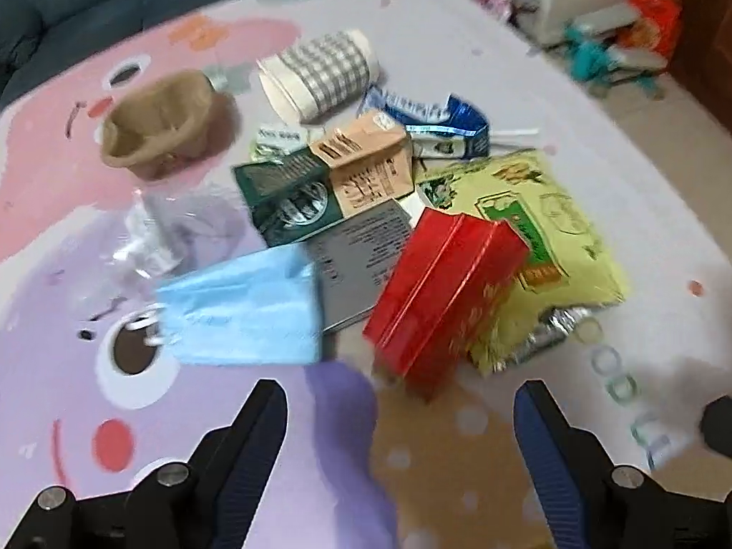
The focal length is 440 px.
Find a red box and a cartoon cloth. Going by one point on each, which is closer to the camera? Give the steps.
Red box: pixel (445, 288), depth ≈ 19.7 cm
Cartoon cloth: pixel (61, 366), depth ≈ 23.7 cm
Compare the depths: 19.7 < 23.7
Closer to the camera: red box
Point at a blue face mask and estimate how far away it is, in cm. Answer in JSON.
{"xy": [247, 311], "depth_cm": 21.7}
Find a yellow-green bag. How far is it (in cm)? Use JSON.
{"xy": [547, 252], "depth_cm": 25.1}
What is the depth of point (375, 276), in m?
0.24
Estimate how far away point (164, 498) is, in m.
0.07
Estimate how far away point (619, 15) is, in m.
1.33
